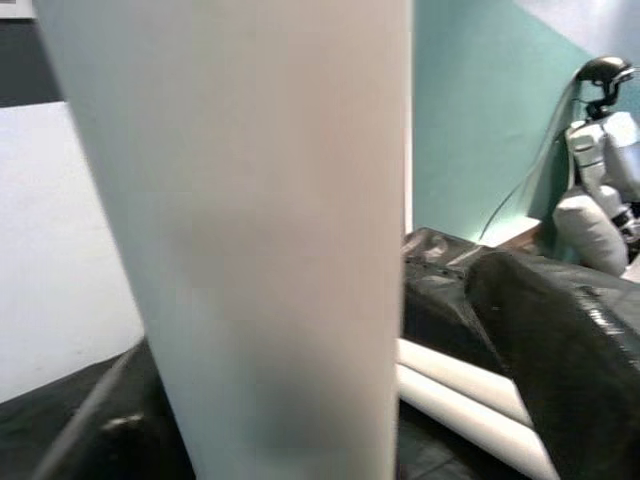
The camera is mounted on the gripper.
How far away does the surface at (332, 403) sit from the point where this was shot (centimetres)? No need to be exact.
About 6 centimetres
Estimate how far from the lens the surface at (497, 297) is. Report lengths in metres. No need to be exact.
About 0.09 metres
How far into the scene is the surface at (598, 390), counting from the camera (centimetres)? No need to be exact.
About 6 centimetres
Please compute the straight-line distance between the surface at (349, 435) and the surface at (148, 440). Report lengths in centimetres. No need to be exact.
About 3 centimetres
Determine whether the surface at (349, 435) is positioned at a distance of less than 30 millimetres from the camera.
No
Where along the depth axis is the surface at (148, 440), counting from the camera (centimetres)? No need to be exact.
About 6 centimetres
